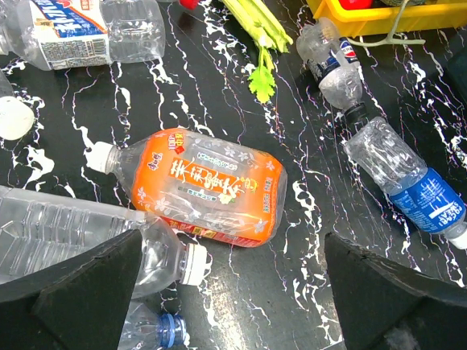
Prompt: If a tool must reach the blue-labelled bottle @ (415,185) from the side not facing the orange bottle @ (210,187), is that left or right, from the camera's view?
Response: right

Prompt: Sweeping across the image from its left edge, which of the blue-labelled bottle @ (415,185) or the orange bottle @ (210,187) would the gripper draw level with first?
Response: the orange bottle

